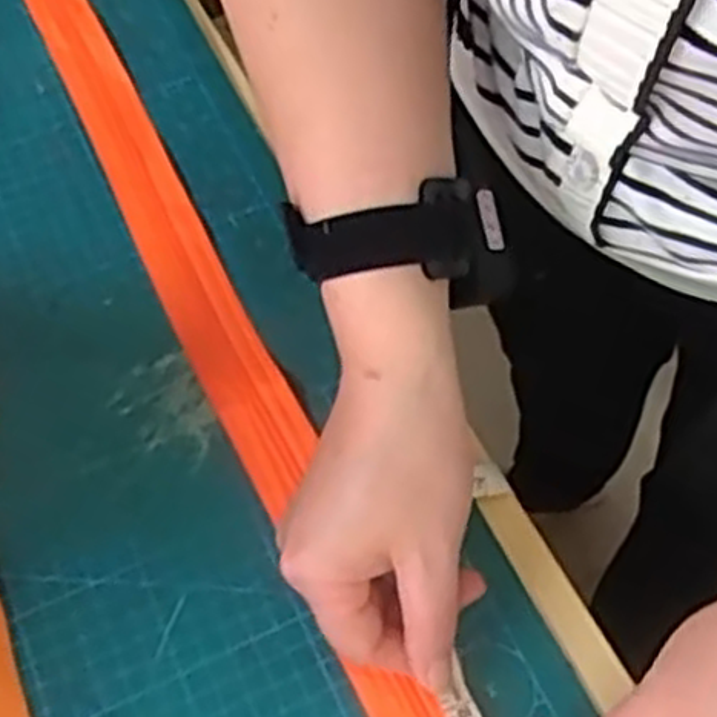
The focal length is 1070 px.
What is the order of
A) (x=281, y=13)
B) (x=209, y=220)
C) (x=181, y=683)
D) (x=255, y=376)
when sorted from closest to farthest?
(x=281, y=13) < (x=181, y=683) < (x=255, y=376) < (x=209, y=220)

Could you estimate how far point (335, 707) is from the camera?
403 mm

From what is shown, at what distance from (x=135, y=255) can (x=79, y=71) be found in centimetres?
12.8

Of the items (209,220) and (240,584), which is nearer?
(240,584)

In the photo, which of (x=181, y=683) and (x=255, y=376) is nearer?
(x=181, y=683)

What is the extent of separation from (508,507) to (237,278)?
0.559ft

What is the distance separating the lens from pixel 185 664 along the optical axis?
0.418 m

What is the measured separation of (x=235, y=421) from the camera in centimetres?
46.4

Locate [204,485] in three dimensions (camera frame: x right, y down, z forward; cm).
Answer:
(-6.5, 5.4, 45.7)

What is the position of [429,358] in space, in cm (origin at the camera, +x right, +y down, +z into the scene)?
(2.4, 0.0, 36.6)

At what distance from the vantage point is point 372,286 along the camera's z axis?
368mm

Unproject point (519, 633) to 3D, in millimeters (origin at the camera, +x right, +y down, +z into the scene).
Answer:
(63, 107, 417)

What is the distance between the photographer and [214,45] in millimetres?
597

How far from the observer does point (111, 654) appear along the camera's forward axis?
421mm

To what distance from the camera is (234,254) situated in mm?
518

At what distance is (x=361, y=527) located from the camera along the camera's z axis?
36.3cm

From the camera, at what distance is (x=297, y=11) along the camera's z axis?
362 mm

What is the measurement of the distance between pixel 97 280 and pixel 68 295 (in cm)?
1.5

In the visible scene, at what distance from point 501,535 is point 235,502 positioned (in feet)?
0.366

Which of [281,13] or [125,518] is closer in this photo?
[281,13]

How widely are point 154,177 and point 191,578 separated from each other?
211mm

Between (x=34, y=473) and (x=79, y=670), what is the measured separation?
89mm

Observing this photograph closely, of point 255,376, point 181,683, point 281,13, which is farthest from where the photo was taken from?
point 255,376
